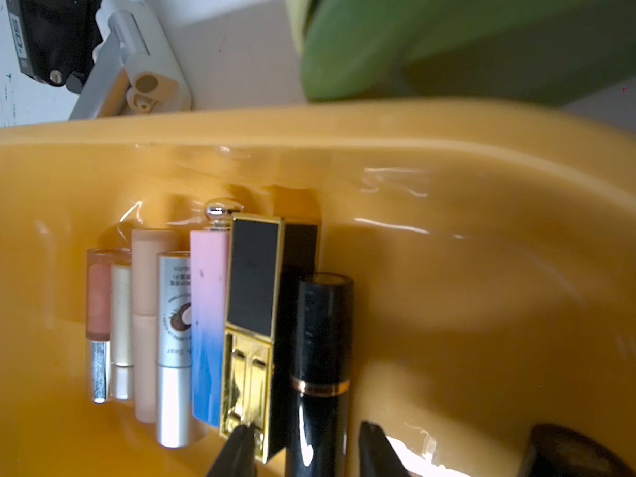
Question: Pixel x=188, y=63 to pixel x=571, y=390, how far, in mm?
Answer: The distance is about 180 mm.

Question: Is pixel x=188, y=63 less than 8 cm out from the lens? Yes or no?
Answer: No

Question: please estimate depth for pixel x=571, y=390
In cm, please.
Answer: Around 8.8 cm.

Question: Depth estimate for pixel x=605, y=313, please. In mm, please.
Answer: 84 mm from the camera.

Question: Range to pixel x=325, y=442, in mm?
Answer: It's roughly 105 mm from the lens.

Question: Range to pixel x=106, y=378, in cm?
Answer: The camera is 16.8 cm from pixel x=106, y=378.

